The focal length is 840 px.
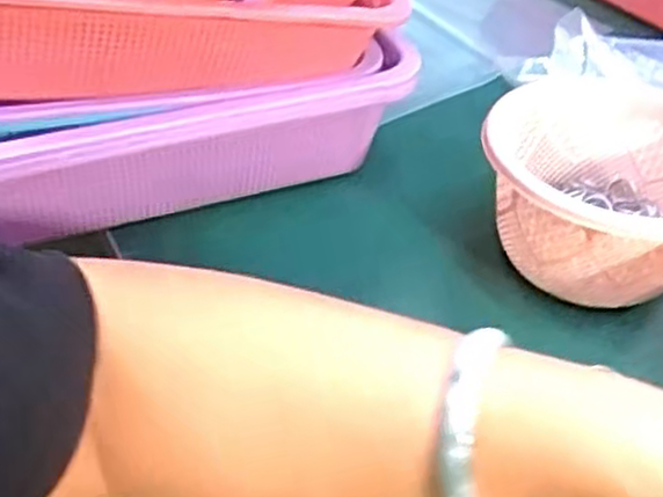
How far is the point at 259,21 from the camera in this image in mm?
449

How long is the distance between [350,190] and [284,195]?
0.045 m

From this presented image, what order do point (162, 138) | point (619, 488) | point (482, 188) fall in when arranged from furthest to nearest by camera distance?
point (482, 188) > point (162, 138) > point (619, 488)

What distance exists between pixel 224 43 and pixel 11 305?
241 millimetres

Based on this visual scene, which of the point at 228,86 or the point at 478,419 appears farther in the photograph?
the point at 228,86

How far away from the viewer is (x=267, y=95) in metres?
0.489

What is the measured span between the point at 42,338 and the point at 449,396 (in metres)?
0.130

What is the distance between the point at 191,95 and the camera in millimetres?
474

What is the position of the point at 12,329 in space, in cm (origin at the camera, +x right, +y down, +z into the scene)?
(-9.6, 2.4, 25.6)

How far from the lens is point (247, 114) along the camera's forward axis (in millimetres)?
476

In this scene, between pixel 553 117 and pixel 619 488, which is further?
pixel 553 117

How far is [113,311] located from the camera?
285 mm

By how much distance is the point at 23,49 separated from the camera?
1.402ft

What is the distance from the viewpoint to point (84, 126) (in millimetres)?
447

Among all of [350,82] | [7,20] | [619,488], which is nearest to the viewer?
[619,488]

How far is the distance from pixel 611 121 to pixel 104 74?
0.309m

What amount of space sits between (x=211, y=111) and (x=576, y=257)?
21.7cm

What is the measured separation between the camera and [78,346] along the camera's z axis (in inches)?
10.79

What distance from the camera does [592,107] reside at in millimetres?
529

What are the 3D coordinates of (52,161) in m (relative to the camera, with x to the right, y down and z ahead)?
(-0.144, -0.045, 0.437)

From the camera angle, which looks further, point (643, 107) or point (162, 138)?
point (643, 107)

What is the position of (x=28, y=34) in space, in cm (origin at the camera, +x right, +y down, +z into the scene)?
(-14.9, -10.5, 41.7)

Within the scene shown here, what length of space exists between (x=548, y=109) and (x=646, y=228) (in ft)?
0.425
